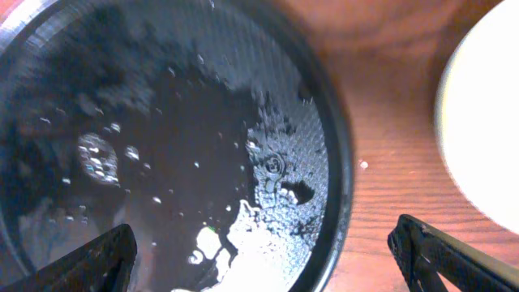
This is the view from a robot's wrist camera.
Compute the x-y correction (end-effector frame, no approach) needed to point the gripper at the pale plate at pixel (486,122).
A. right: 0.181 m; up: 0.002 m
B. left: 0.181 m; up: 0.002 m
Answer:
A
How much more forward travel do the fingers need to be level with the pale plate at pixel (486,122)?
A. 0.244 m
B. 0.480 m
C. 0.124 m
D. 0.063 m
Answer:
C
